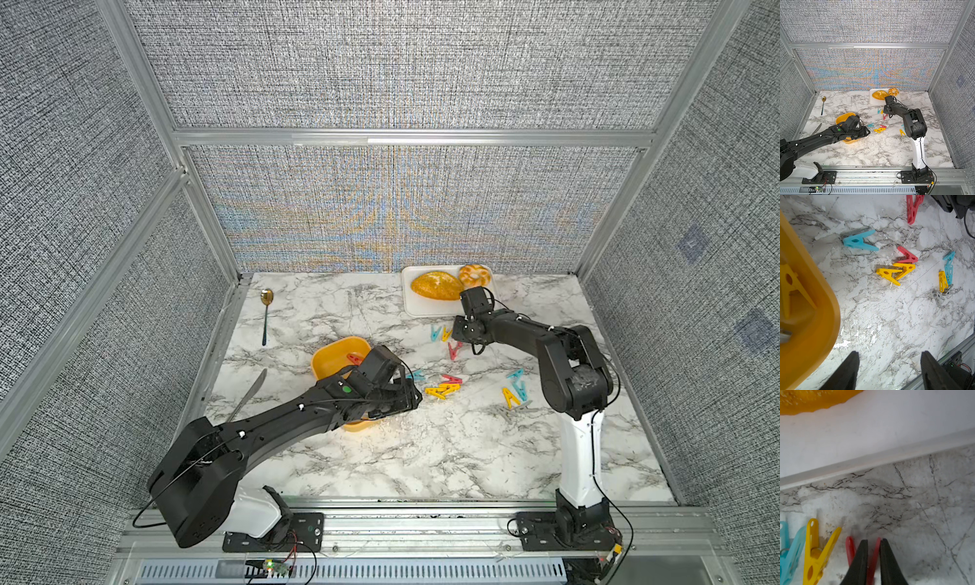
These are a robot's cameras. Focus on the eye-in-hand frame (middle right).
Input: which direction should the robot hand go, and how much, to face the teal clothespin at column 858, row 241 straight on
A) right: 4cm, down: 8cm
B) right: 4cm, up: 8cm
C) left: 4cm, up: 8cm
D) left: 4cm, down: 8cm
Output: C
Input: fingertips to the yellow clothespin at column 789, row 284, forward component along the gripper's pointing direction only?
A) 5cm
B) 3cm
Output: A
Input: Exercise: find the lateral displacement from the fingertips to the yellow clothespin at column 789, row 284.
A) right: 11cm
B) left: 11cm
Output: B
Input: How far are the fingers' ends from the yellow-orange storage box at column 829, row 303?
A) 3cm
B) 7cm
Output: B
Input: Tell me whether the yellow clothespin at column 789, row 284 is above or below the gripper axis in the wrist view, and how far.
A) down: 4cm
B) up: 4cm
Output: B
